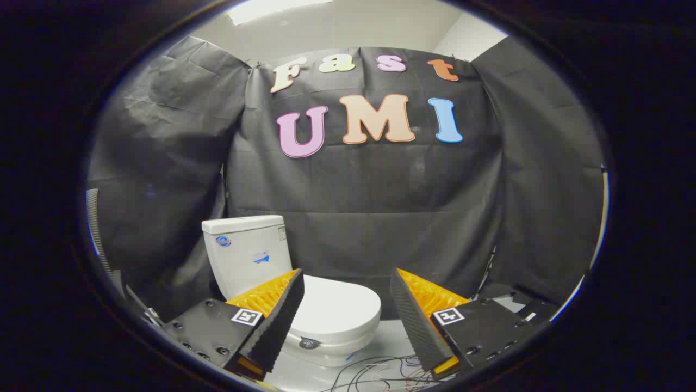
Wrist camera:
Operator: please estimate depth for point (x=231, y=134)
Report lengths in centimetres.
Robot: Approx. 84.1 cm
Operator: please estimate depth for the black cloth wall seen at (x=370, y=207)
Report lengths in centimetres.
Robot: Approx. 83.1 cm
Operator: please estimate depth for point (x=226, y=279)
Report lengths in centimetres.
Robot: Approx. 42.6 cm
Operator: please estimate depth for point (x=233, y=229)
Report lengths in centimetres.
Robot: Approx. 48.7 cm
